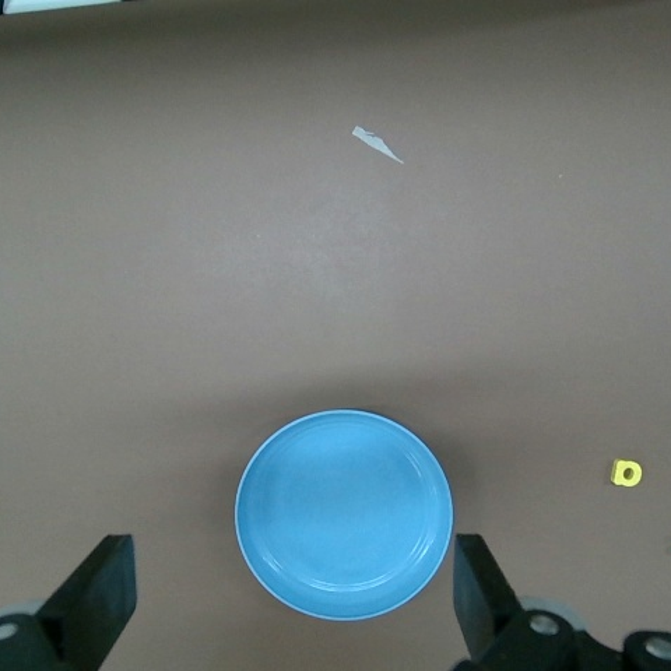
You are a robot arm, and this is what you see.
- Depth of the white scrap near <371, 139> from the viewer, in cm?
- I'd estimate 48.8 cm.
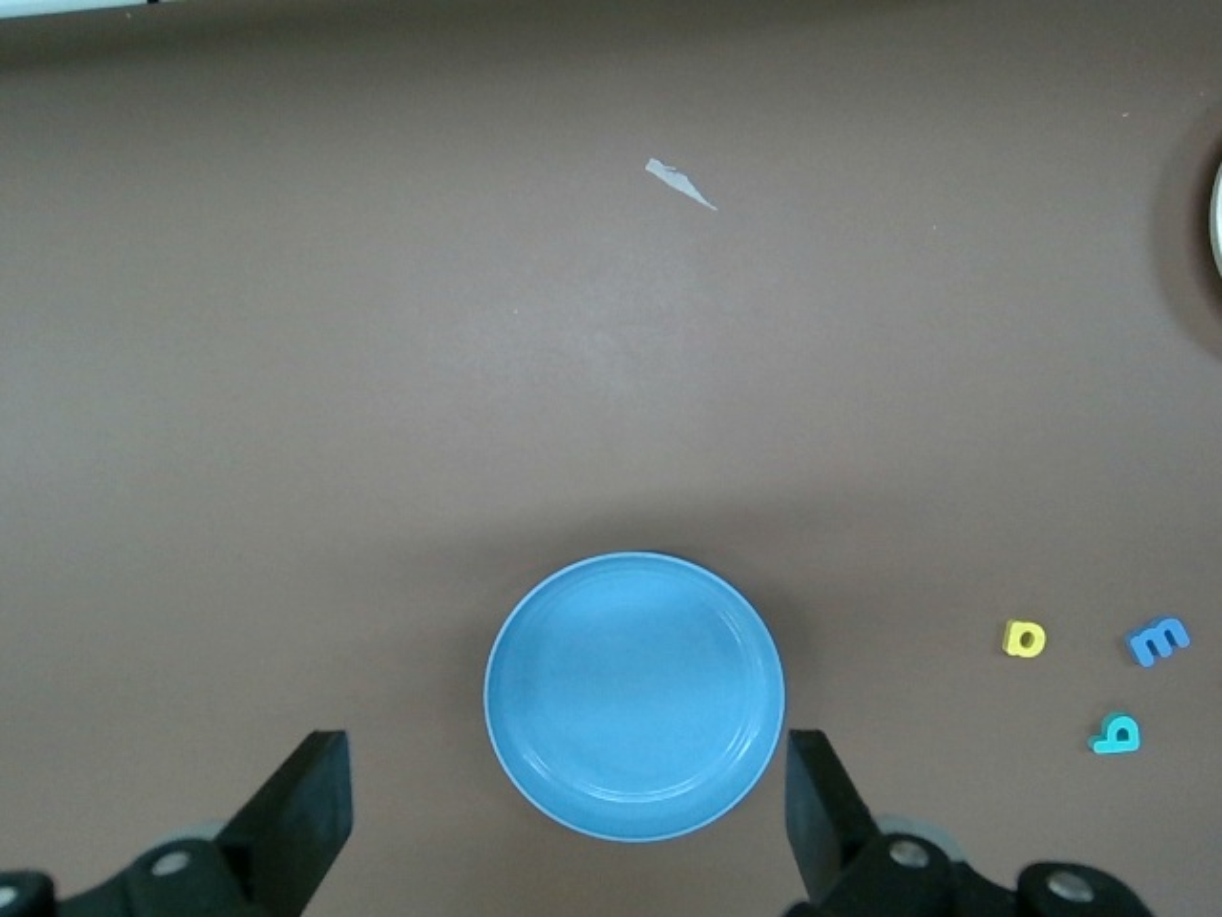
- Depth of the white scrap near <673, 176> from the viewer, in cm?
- I'd estimate 47.9 cm.
